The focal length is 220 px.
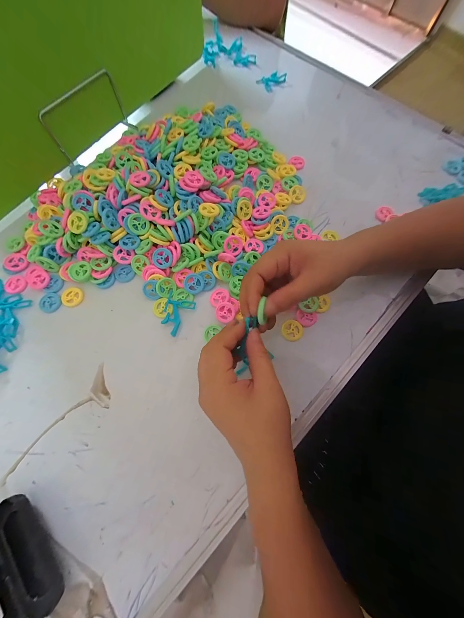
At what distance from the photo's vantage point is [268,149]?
1.352ft

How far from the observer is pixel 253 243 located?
1.132 feet

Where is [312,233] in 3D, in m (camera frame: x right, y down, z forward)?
(0.130, -0.124, 0.357)

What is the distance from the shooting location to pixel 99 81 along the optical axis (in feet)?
1.250

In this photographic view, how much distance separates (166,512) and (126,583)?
0.221 ft

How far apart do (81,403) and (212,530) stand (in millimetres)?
217

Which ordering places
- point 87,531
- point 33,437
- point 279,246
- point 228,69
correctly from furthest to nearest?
point 228,69, point 33,437, point 87,531, point 279,246

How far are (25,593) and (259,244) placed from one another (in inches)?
18.77

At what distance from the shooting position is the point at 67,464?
0.262m

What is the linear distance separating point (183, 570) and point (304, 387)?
0.495 m

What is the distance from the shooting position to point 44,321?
319 millimetres

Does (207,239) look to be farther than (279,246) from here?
Yes

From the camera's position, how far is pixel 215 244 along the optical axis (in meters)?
0.338

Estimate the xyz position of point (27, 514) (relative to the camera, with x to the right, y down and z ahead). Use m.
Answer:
(-0.226, 0.227, 0.242)

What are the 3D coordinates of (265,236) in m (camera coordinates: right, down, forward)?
(0.053, -0.118, 0.354)

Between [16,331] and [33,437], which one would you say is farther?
[16,331]

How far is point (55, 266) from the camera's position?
1.106 feet

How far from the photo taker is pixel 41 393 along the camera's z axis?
0.955 feet

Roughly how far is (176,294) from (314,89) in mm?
556

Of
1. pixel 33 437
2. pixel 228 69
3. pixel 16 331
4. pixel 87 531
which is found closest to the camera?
pixel 87 531

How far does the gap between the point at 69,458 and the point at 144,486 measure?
9.7 centimetres

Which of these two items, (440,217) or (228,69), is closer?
(440,217)

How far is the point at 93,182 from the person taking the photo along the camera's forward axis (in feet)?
1.138
